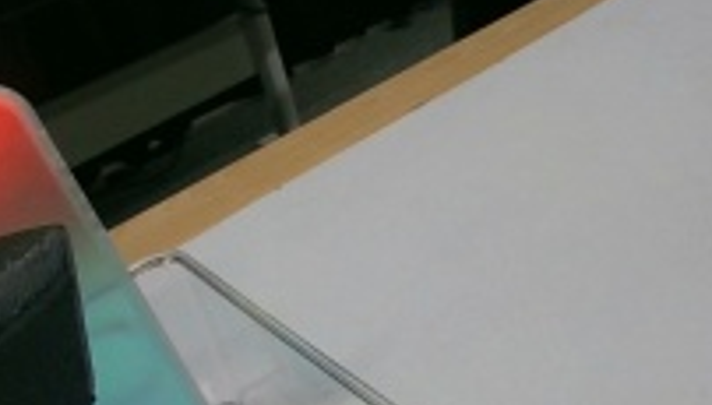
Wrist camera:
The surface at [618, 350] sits 28 centimetres from the camera.
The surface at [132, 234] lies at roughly 48 centimetres from the camera.
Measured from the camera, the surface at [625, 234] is 34 centimetres away.
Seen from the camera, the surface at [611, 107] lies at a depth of 46 centimetres.
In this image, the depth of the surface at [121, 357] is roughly 25 centimetres.
